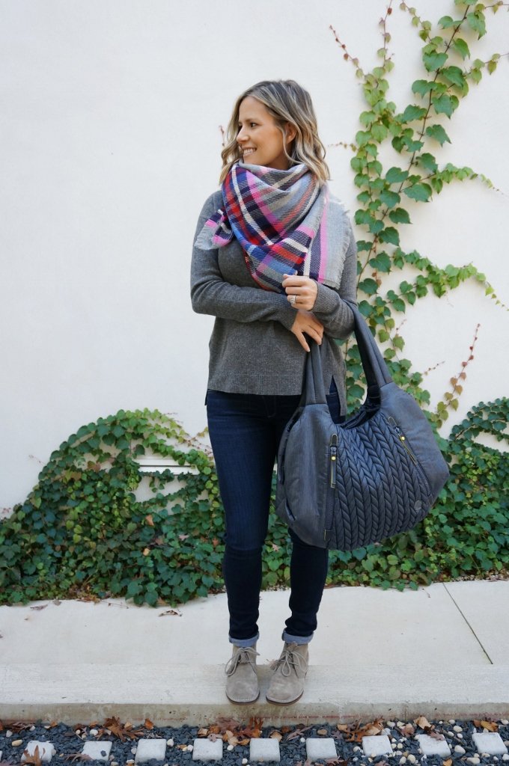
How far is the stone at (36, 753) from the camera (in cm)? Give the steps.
Endpoints: (22, 753), (55, 753)
Actual size ≈ 8.6 cm
Apparent size = 55 - 22 = 33 px
Focal length ≈ 720 px
Distance = focal length * actual size / apparent size = 720 * 8.6 / 33 = 187.6 cm
